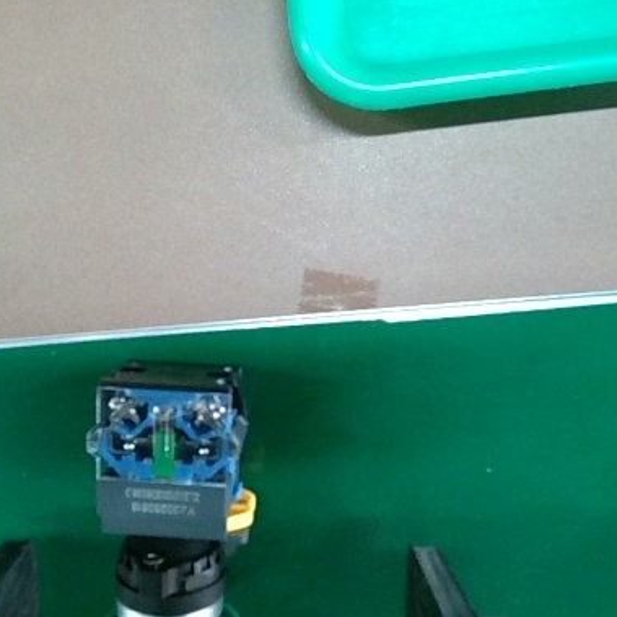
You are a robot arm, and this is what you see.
Prompt: Aligning with the green tray at 401,21. Lateral correction? Vertical correction?
Response: 6.0 cm to the right / 16.6 cm up.

Prompt: Forward gap along the tool axis between gripper tips and the green tray at 401,21?
Response: 8.7 cm.

